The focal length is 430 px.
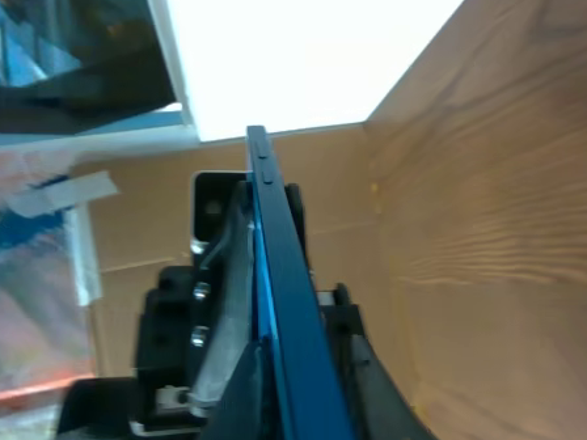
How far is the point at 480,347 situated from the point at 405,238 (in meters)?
0.25

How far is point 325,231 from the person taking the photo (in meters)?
0.89

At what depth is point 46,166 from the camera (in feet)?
2.77

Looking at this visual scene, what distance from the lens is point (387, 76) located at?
2.294ft

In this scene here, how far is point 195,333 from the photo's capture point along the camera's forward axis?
17.5cm

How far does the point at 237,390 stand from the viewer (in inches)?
2.76

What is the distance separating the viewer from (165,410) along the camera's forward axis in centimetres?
16.4

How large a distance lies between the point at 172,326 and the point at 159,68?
615mm

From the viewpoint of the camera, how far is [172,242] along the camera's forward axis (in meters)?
0.85

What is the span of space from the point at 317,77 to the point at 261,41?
14.5 cm

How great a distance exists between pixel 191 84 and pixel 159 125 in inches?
9.76

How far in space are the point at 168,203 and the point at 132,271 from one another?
15.0 centimetres

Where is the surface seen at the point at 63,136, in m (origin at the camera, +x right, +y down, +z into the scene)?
(-0.459, -0.166, 0.852)

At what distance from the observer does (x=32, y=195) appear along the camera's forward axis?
835 mm

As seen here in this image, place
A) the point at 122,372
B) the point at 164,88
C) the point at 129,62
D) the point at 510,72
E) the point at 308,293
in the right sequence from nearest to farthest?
the point at 308,293
the point at 510,72
the point at 129,62
the point at 164,88
the point at 122,372

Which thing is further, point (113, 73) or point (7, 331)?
point (7, 331)

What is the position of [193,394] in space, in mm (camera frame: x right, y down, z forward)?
(-36, 64, 156)

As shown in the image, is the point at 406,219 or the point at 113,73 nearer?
the point at 113,73

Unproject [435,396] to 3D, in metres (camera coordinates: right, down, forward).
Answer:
(0.262, 0.325, 0.777)

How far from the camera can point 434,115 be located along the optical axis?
62.4 cm

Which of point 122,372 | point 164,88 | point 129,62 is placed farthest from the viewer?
point 122,372

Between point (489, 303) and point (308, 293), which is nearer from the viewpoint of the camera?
point (308, 293)

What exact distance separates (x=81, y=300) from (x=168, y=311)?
2.412 feet
